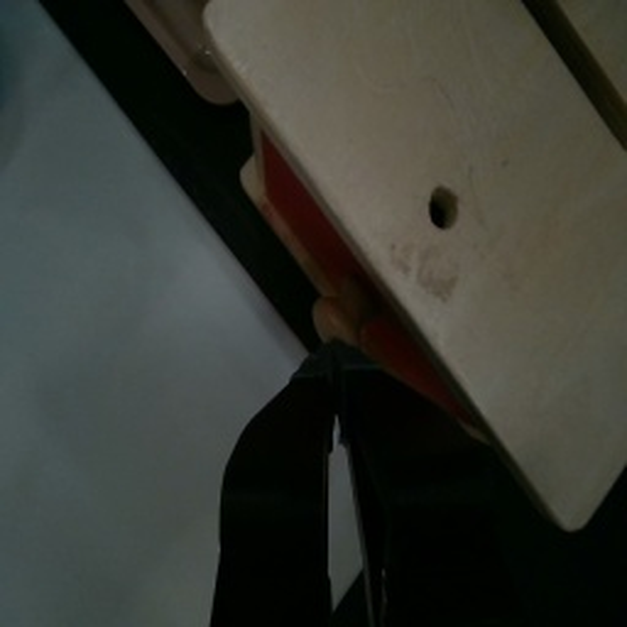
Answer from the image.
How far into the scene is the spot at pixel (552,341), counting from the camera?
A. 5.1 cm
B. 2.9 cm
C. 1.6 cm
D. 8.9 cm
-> D
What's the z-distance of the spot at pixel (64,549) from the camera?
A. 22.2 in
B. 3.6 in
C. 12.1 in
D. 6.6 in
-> D
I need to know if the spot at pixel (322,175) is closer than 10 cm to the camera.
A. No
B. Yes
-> B
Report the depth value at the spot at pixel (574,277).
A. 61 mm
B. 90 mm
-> B
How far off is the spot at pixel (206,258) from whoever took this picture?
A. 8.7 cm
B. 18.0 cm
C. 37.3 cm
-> B
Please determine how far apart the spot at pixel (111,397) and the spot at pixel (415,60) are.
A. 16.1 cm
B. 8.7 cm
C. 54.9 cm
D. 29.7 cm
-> A
